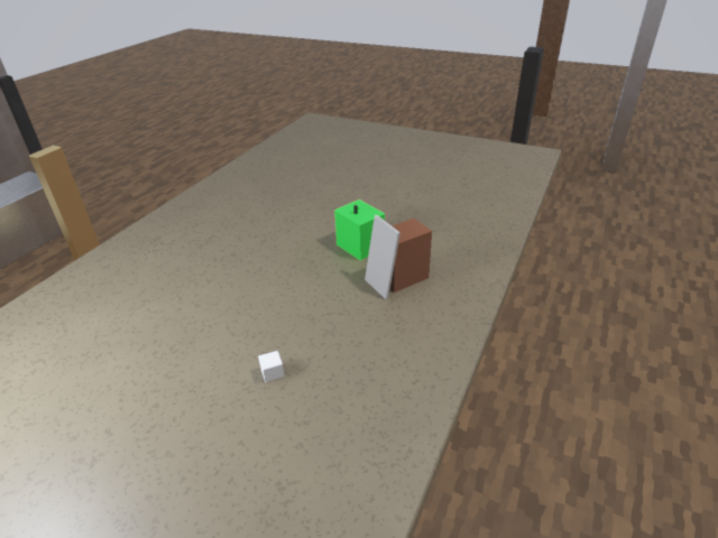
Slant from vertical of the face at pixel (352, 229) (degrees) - 1 deg
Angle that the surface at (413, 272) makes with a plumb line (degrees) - 0 deg
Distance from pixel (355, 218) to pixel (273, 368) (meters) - 0.293 m
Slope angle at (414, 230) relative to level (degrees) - 1 deg
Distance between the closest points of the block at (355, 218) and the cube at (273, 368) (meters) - 0.246 m
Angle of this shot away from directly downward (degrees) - 54 deg
